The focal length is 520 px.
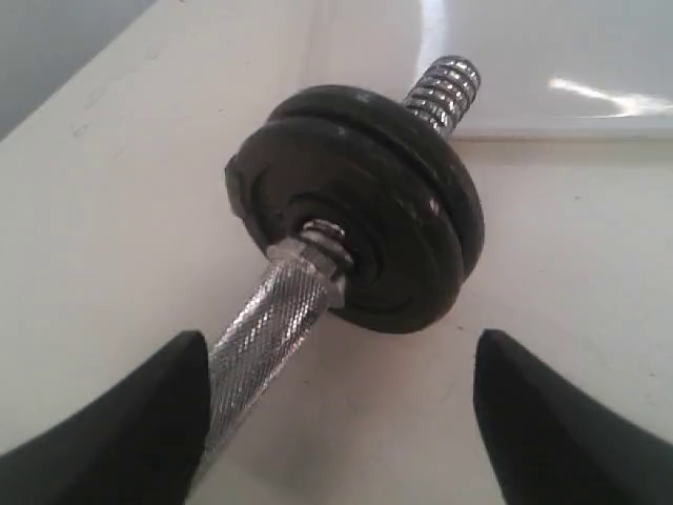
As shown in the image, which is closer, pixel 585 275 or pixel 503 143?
pixel 585 275

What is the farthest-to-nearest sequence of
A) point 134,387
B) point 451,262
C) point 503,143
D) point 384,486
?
point 503,143 > point 384,486 > point 451,262 > point 134,387

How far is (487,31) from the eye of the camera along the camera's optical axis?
0.328 m

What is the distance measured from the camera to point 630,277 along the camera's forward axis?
219 mm

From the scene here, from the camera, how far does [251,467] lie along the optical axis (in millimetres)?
204

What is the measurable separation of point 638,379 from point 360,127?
0.473 feet

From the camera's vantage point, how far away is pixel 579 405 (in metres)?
0.085

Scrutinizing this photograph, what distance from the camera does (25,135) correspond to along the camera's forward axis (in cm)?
33.8

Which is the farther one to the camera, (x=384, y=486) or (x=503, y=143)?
(x=503, y=143)

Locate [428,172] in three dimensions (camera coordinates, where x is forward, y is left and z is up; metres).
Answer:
(0.135, -0.024, 0.015)

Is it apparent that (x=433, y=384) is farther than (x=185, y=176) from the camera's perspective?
No

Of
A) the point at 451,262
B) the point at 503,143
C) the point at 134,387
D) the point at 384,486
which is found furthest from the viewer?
the point at 503,143

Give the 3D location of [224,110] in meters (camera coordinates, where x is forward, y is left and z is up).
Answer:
(0.325, 0.069, 0.074)

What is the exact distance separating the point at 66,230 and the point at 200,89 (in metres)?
0.122

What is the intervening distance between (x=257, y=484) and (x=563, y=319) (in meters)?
0.138

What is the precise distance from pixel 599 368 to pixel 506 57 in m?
0.192

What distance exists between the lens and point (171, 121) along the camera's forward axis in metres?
0.326

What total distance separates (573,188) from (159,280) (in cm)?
20.7

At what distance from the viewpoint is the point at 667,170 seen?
24.4 cm

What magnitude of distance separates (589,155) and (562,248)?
58 millimetres

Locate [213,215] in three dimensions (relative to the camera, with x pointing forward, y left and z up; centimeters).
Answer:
(27.8, 6.5, 0.8)

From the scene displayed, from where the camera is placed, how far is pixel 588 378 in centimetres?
19.5

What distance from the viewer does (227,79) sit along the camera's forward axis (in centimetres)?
34.3
